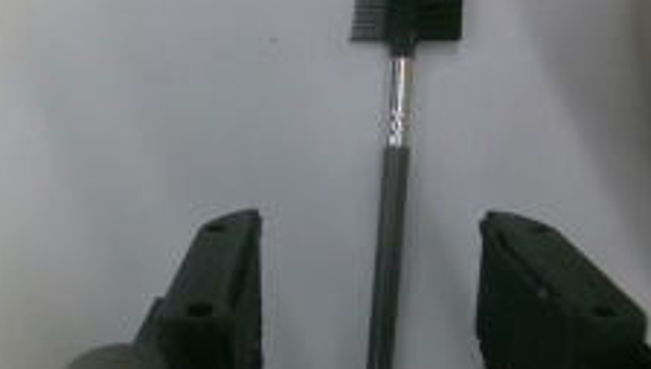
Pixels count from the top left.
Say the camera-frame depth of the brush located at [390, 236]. 14.3 centimeters
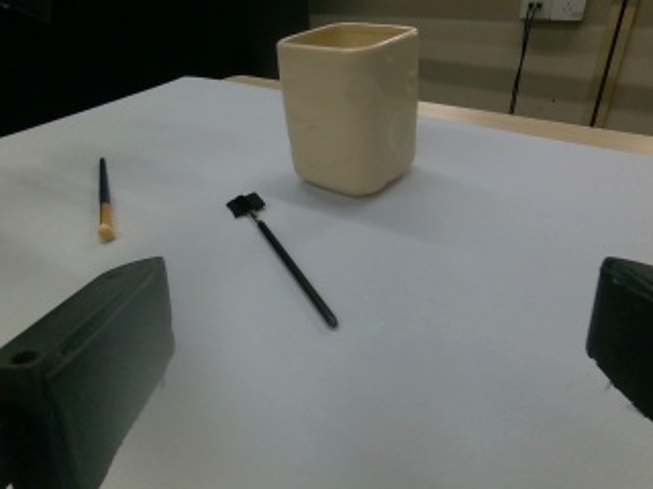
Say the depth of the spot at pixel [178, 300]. 26.2 centimeters
